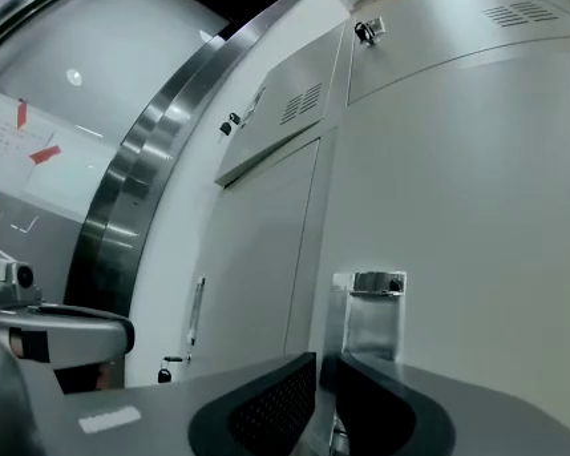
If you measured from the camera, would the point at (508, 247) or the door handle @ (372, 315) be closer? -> the point at (508, 247)
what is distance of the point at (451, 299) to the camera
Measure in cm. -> approximately 6.6 centimetres
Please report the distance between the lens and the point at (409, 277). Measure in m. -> approximately 0.091 metres
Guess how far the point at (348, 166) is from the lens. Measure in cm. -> approximately 15.4 centimetres
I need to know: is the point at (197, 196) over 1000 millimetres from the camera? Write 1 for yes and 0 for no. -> 0
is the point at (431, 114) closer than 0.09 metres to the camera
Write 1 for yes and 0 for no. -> 0
